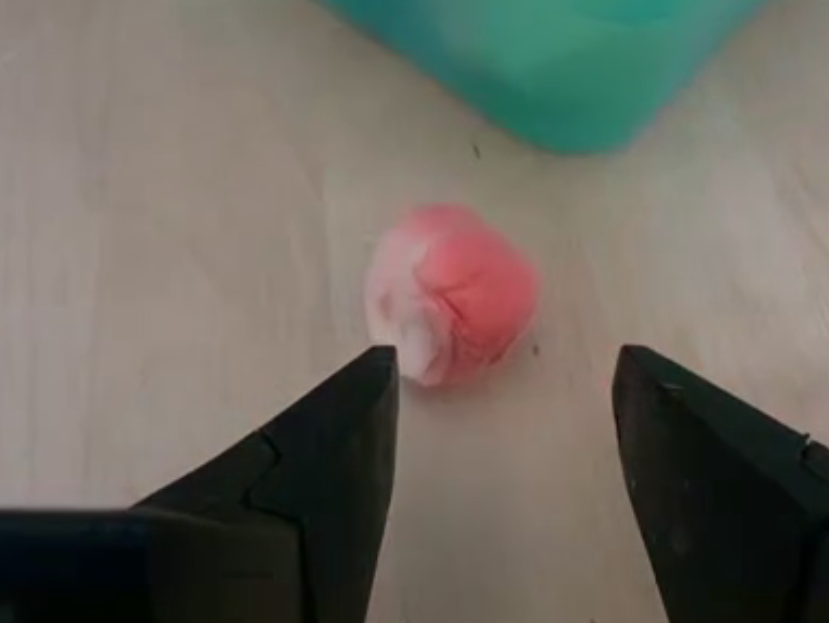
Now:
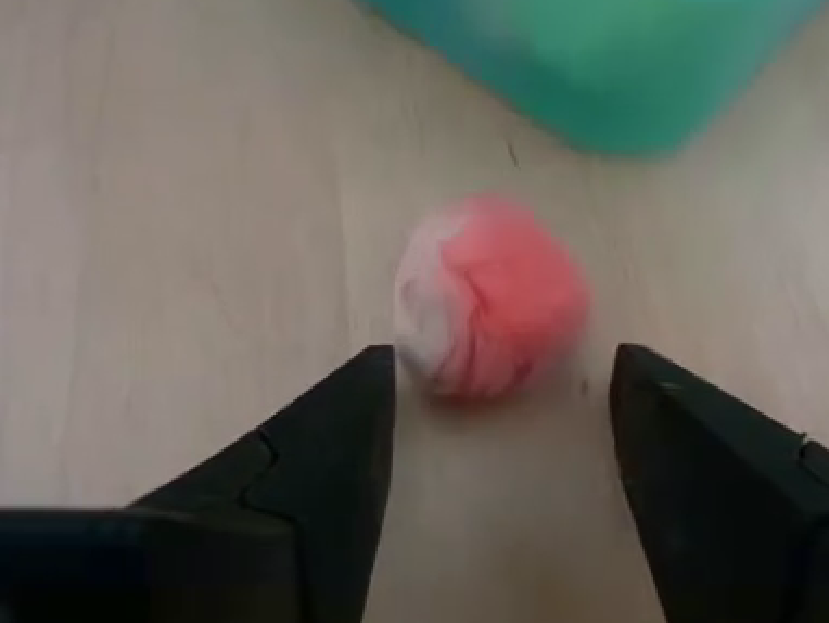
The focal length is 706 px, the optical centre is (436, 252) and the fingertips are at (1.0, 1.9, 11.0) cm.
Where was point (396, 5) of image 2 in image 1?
[374, 22]
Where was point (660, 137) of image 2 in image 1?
[603, 140]
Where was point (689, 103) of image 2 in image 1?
[627, 108]
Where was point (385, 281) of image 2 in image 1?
[362, 269]
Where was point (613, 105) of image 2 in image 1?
[561, 112]
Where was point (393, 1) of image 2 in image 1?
[372, 18]
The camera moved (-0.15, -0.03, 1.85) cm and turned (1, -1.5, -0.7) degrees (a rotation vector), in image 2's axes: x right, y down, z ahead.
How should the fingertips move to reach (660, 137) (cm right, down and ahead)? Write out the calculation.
Match in image 1: (603, 140)
Lens distortion: small
With the camera's turn undone = (603, 140) rotated by (-1, 1.5, 0.7) degrees = (623, 154)
Shift in x = 623 - 660 = -37 px
Pixels from centre = 623 - 436 = 187 px
Depth = (focal length * move right - pixels from centre * move ahead) / shift = (706 * (-0.15) - 187 * 1.85) / (-37) = (-105.9 - 345.95) / (-37) = -451.85 / (-37) = 12.2 cm
Right of the camera = (x - centre x) * depth / focal length = (660 - 436) * 12.2 / 706 = 3.9 cm
Down from the camera = (y - centre y) * depth / focal length = (137 - 252) * 12.2 / 706 = -2.0 cm
From the fingertips = (right, down, depth) - fingertips = (3.9, -2.0, 12.2) - (1.0, 1.9, 11.0) = (2.9, -3.9, 1.2) cm
Between the fingers? no
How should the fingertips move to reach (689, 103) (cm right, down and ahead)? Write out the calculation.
Match in image 1: (627, 108)
Lens distortion: small
With the camera's turn undone = (627, 108) rotated by (-1, 1.5, 0.7) degrees = (648, 122)
Shift in x = 648 - 689 = -41 px
Pixels from centre = 648 - 436 = 212 px
Depth = (focal length * move right - pixels from centre * move ahead) / shift = (706 * (-0.15) - 212 * 1.85) / (-41) = (-105.9 - 392.2) / (-41) = -498.1 / (-41) = 12.1 cm
Right of the camera = (x - centre x) * depth / focal length = (689 - 436) * 12.1 / 706 = 4.3 cm
Down from the camera = (y - centre y) * depth / focal length = (103 - 252) * 12.1 / 706 = -2.6 cm
From the fingertips = (right, down, depth) - fingertips = (4.3, -2.6, 12.1) - (1.0, 1.9, 11.0) = (3.3, -4.5, 1.1) cm
Between the fingers? no
